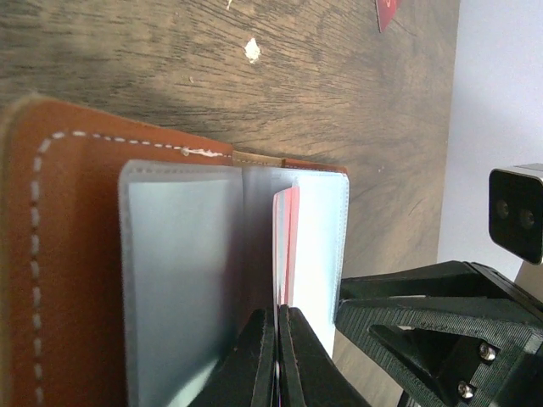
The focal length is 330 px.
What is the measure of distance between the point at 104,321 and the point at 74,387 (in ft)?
0.039

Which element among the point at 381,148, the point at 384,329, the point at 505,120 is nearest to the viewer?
the point at 384,329

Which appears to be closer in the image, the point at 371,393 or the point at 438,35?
the point at 371,393

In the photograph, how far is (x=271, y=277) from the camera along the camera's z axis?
0.341 feet

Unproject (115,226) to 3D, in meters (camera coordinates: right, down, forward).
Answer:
(-0.031, 0.004, 0.064)

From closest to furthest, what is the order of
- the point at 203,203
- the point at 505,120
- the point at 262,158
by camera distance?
the point at 203,203
the point at 262,158
the point at 505,120

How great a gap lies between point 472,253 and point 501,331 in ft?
1.638

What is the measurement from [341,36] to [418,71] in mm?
175

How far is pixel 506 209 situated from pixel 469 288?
0.047 m

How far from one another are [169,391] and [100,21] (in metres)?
0.081

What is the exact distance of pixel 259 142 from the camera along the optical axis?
11.6 centimetres

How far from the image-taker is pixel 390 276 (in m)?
0.180

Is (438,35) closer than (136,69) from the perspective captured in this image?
No

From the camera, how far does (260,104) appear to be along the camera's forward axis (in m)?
0.114

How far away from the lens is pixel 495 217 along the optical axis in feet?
0.599

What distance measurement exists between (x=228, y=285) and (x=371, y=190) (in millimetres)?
157

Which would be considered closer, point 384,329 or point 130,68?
point 130,68

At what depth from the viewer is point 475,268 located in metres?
0.185

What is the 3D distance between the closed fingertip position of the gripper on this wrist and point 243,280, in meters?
0.017

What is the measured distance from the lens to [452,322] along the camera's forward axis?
144 mm

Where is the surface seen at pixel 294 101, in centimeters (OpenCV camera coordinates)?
(0.8, -4.2, 13.2)

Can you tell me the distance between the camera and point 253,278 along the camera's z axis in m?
0.101

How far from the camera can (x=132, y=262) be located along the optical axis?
2.49 inches

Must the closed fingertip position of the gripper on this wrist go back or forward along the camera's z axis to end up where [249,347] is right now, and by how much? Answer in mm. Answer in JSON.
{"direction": "back", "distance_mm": 26}

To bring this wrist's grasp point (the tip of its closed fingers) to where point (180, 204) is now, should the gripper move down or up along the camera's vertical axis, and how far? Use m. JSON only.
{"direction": "up", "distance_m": 0.035}

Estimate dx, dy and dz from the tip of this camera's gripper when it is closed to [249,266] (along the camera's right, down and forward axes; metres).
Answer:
(-0.008, -0.017, 0.005)

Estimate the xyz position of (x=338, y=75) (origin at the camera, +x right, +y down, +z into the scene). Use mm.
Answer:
(31, -64, 162)
